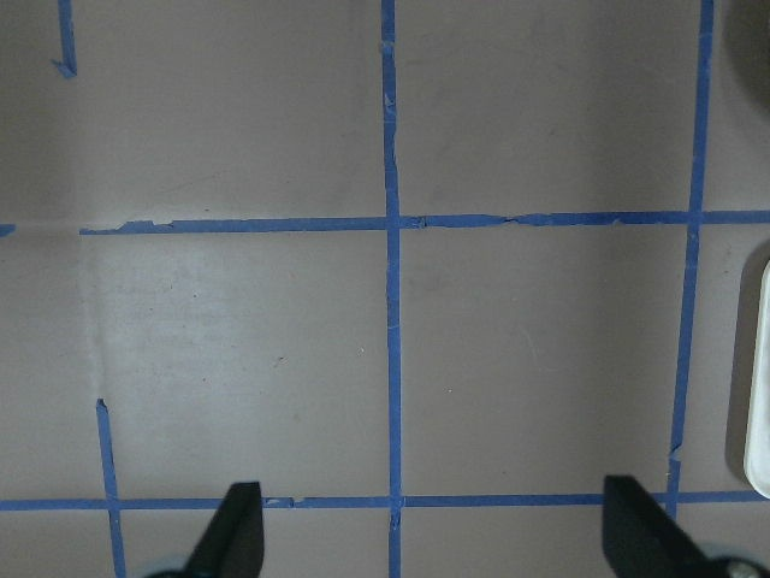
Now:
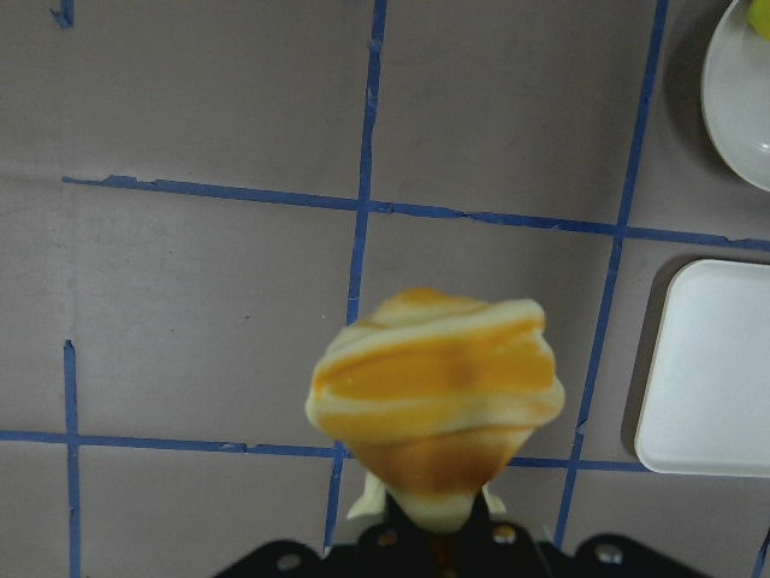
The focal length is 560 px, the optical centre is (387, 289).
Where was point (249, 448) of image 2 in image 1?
[297, 502]
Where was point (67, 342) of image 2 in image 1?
[99, 401]
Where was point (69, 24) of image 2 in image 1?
[72, 73]
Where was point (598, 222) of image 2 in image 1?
[666, 210]
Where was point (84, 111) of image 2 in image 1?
[95, 159]
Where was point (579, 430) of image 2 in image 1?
[673, 456]
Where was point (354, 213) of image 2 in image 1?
[384, 232]
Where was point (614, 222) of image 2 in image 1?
[685, 208]
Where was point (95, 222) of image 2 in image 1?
[116, 272]
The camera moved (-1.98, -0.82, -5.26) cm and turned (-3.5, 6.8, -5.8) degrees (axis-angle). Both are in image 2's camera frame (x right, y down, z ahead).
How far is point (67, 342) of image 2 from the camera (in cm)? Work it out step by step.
Match in image 1: (99, 401)
Lens distortion: small
Without the rotation = (99, 401) rotated by (3.5, -6.8, 5.8) degrees = (3, 338)
Disparity in x = 3 - 67 = -64 px
Pixels from centre = 3 - 387 = -384 px
Depth = (focal length * move right - pixels from centre * move ahead) / disparity = (560 * (-1.98) - (-384) * (-5.26)) / (-64) = (-1108.8 - 2019.84) / (-64) = -3128.64 / (-64) = 48.9 cm
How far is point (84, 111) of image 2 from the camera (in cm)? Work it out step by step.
Match in image 1: (95, 159)
Lens distortion: small
Without the rotation = (95, 159) rotated by (3.5, -6.8, 5.8) degrees = (16, 76)
Disparity in x = 16 - 84 = -68 px
Pixels from centre = 16 - 387 = -371 px
Depth = (focal length * move right - pixels from centre * move ahead) / disparity = (560 * (-1.98) - (-371) * (-5.26)) / (-68) = (-1108.8 - 1951.46) / (-68) = -3060.26 / (-68) = 45.0 cm
